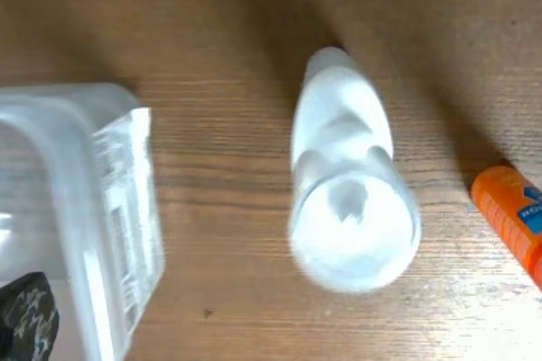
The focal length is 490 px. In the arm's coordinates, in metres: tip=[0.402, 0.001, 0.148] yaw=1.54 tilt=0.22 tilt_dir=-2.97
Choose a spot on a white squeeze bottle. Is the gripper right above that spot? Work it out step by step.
White squeeze bottle: at (355, 219)
Spot straight below the gripper: (295, 218)
Offset right in the image ≈ 0.016 m
Offset up in the image ≈ 0.000 m
Image right, in the arm's axes = (cos(yaw), sin(yaw)) = (cos(1.54), sin(1.54)) = (0.031, 1.000)
Image up, in the arm's axes = (-sin(yaw), cos(yaw)) = (-1.000, 0.031)
Move = offset right * image right + offset up * image up = 0.016 * (0.031, 1.000) + 0.000 * (-1.000, 0.031) = (0.000, 0.016) m
New position = tip + move = (0.402, 0.001) + (0.000, 0.016) = (0.402, 0.017) m
Length of the move = sqrt(0.000^2 + 0.016^2) = 0.016 m
Lined up (within 0.02 m)? 0.016 < 0.02, so yes
